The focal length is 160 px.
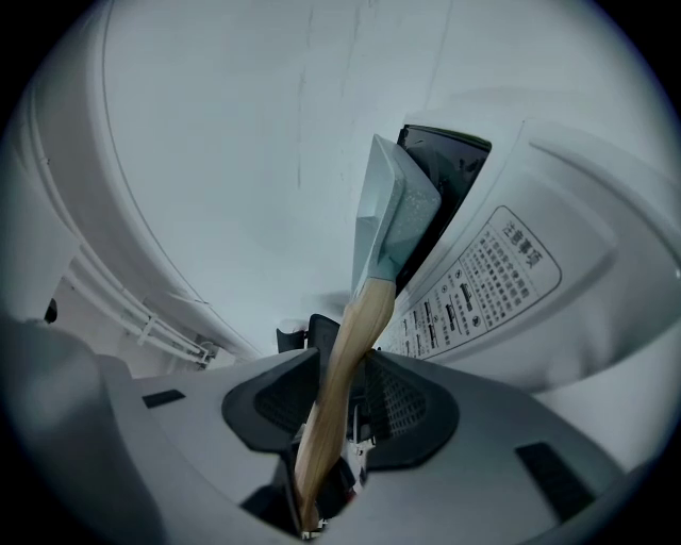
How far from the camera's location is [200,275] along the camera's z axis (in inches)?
38.65

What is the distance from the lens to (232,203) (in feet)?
1.82

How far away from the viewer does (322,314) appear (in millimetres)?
1172

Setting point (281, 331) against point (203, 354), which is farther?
point (203, 354)

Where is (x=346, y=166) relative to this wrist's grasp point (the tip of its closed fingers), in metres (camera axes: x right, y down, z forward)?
(0.019, -0.367, 0.331)

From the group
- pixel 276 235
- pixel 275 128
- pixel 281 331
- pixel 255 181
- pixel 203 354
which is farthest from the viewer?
pixel 203 354

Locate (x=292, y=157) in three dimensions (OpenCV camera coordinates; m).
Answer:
(-0.156, -0.351, 0.425)

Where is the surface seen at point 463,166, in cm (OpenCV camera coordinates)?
(7.3, -6.3, 7.3)

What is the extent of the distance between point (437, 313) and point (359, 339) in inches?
2.11

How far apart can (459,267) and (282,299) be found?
1.13 m

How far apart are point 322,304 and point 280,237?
559 millimetres

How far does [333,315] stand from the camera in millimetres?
1170

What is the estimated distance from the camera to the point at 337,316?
3.837 feet

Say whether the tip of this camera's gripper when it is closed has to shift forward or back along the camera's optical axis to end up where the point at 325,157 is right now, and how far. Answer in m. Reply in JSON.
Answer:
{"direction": "forward", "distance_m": 0.314}

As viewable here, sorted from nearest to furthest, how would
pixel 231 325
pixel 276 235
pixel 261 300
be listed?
pixel 276 235, pixel 261 300, pixel 231 325

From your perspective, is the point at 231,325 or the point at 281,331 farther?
the point at 231,325

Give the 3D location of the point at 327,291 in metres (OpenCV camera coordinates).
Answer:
(-0.090, 0.124, 0.936)

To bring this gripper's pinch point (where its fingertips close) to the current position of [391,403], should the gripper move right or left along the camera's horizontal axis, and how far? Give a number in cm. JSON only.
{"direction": "right", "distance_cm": 3.4}

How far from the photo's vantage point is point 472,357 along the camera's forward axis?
5.5cm

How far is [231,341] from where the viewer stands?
8.296 feet

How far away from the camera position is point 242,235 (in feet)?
2.22

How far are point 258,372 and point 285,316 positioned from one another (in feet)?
4.39

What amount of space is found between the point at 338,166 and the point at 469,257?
1.606 ft

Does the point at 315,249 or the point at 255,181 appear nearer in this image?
the point at 255,181

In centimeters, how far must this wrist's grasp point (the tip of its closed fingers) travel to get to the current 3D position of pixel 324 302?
95.3

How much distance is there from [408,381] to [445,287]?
55mm

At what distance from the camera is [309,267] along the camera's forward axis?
2.616ft
